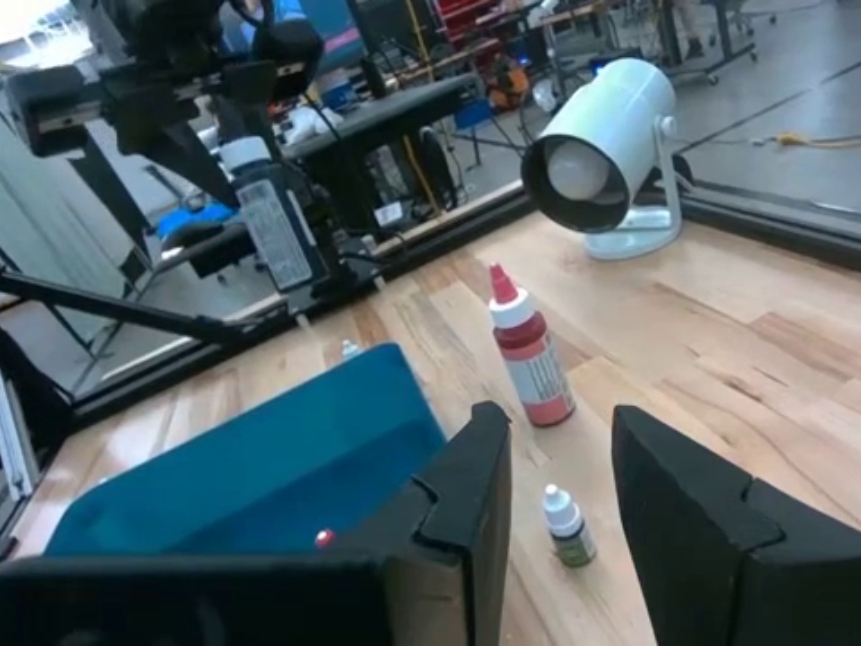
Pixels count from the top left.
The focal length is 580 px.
- If the gripper's fingertips can go 5 inches, is the red-tipped bottle at 522,334 too far away to reach in a straight line? Return a boolean.
- true
- Does the distance from the fingertips to the red cap at 506,295, in a straight line, come to more than 5 inches? Return a boolean.
- true
